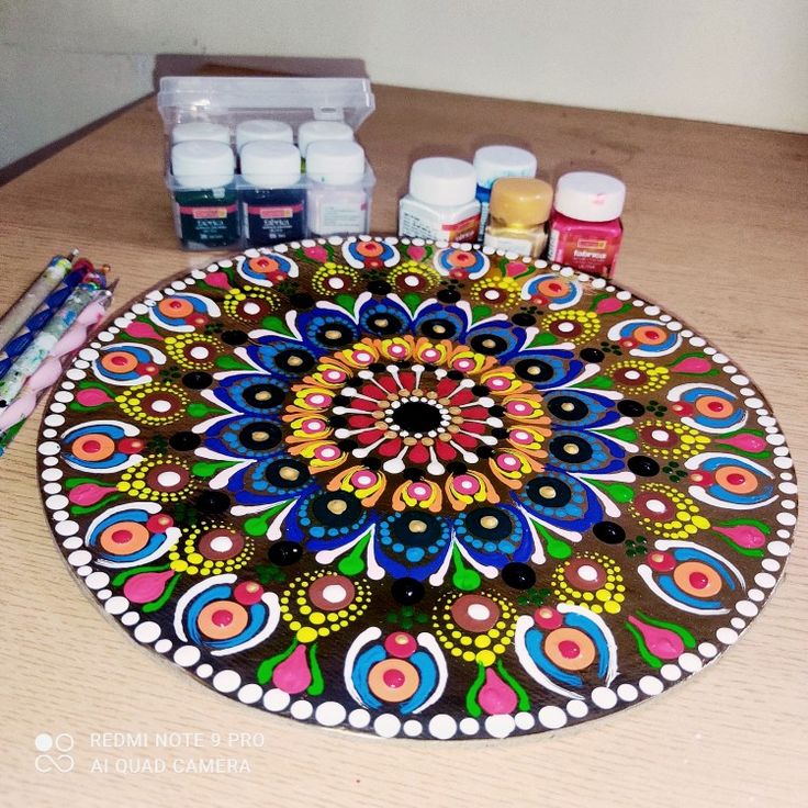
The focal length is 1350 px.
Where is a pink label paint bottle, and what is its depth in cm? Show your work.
Position in the image: (586, 222)
Edge pixels: (584, 271), (590, 171)
Apparent size = √((590 − 584)² + (271 − 171)²) = 100 px
Actual size ≈ 4.8 cm
Depth = focal length × actual size ÷ apparent size = 1350 × 4.8 ÷ 100 = 64.8 cm
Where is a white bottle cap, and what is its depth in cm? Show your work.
Position in the image: (442, 181)
Edge pixels: (410, 178), (475, 184)
Apparent size = √((475 − 410)² + (184 − 178)²) = 65 px
Actual size ≈ 3.1 cm
Depth = focal length × actual size ÷ apparent size = 1350 × 3.1 ÷ 65 = 64.4 cm
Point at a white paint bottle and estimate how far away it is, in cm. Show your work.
Position in the image: (337, 188)
Edge pixels: (334, 141), (340, 235)
Apparent size = √((340 − 334)² + (235 − 141)²) = 94 px
Actual size ≈ 4.6 cm
Depth = focal length × actual size ÷ apparent size = 1350 × 4.6 ÷ 94 = 66.1 cm
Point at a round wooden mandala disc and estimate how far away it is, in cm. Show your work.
Position in the image: (417, 485)
Edge pixels: (38, 447), (790, 524)
Apparent size = √((790 − 38)² + (524 − 447)²) = 756 px
Actual size ≈ 29.7 cm
Depth = focal length × actual size ÷ apparent size = 1350 × 29.7 ÷ 756 = 53.0 cm
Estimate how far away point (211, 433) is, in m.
0.55
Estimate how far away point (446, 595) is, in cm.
49.4
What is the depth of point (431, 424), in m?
0.56
